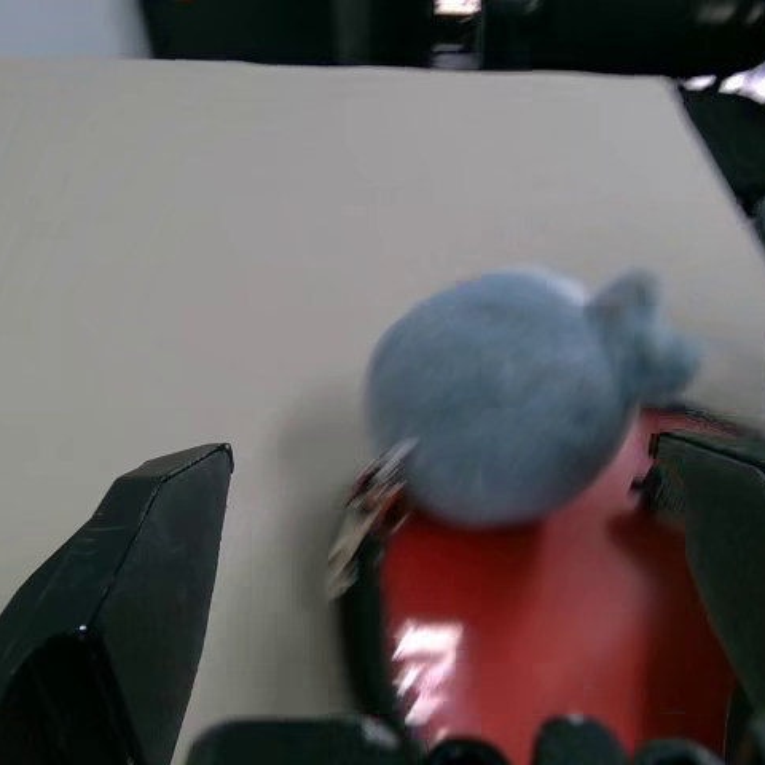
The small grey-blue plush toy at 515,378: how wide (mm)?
Width-wise, the small grey-blue plush toy at 515,378 comes in at 84 millimetres.
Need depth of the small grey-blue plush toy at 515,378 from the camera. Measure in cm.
In this image, the depth of the small grey-blue plush toy at 515,378 is roughly 17.3 centimetres.
